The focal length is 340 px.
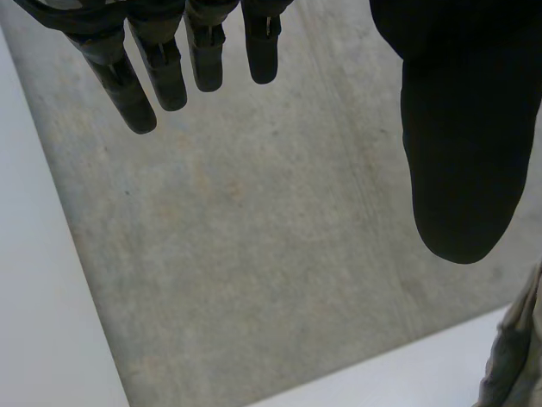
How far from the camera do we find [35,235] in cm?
53.6

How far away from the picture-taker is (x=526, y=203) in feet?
2.30

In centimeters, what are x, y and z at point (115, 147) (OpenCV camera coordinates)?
(-30.3, -10.9, 65.6)

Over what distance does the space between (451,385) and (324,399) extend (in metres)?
0.21

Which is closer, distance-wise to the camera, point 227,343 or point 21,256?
point 21,256

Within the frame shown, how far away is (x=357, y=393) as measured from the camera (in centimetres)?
58.1

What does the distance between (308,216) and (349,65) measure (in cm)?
31.7

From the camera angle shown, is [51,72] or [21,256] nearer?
[21,256]

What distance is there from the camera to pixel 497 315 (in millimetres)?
672

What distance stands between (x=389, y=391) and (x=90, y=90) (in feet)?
2.54

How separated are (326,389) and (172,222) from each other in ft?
1.41

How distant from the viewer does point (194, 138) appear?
2.183ft

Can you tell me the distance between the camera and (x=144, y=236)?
0.66 meters

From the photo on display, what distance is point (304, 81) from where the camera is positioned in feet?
2.24

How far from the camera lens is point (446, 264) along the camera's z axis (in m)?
0.69

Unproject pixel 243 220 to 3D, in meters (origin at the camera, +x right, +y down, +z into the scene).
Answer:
(-0.054, 0.033, 0.667)

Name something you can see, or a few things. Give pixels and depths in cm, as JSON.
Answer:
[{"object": "concrete wall", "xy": [256, 257], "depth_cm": 66.7}]
